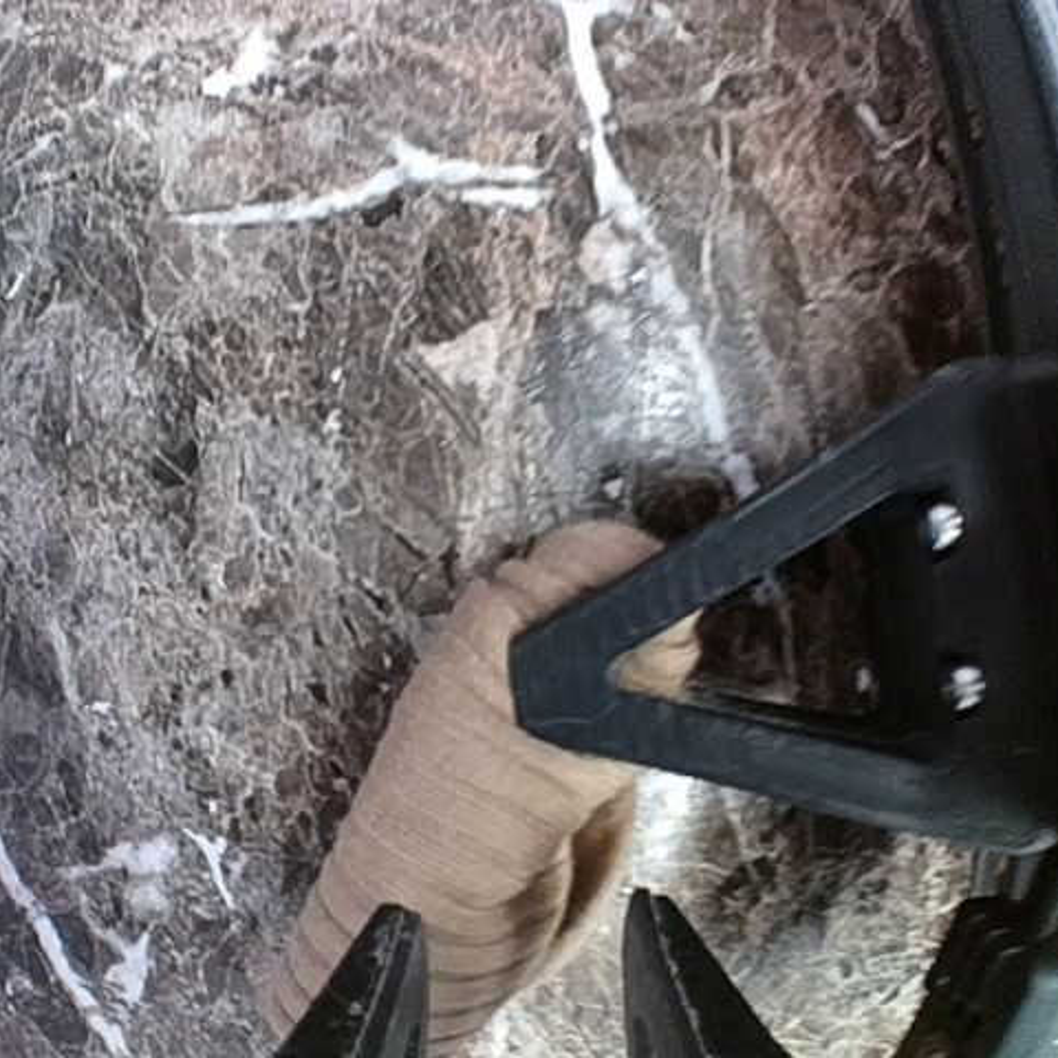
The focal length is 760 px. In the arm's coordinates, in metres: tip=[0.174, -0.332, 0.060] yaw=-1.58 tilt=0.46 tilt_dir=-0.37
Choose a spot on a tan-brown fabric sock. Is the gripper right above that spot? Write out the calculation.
Tan-brown fabric sock: at (486, 827)
Where the gripper would land: (505, 876)
Offset right in the picture ≈ -0.003 m
Offset up in the picture ≈ 0.009 m
Picture right, in the arm's axes = (cos(yaw), sin(yaw)) = (cos(-1.58), sin(-1.58)) = (-0.009, -1.000)
Picture up, in the arm's axes = (-sin(yaw), cos(yaw)) = (1.000, -0.009)
Move = offset right × picture right + offset up × picture up = -0.003 × (-0.009, -1.000) + 0.009 × (1.000, -0.009) = (0.009, 0.003) m
Target = tip + move = (0.174, -0.332) + (0.009, 0.003) = (0.183, -0.329) m
Length of the move = √(0.009² + 0.003²) = 0.009 m
Lined up (within 0.02 m)? 0.009 < 0.02, so yes
